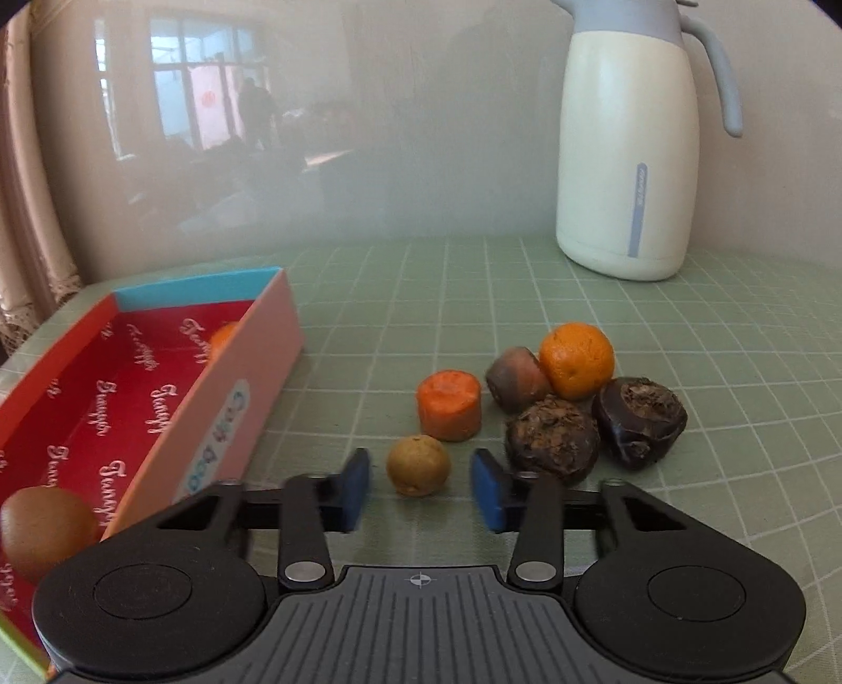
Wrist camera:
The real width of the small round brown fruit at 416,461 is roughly 26 mm.
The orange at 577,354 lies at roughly 179 mm from the camera.
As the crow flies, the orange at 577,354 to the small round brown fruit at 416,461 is 94 mm.
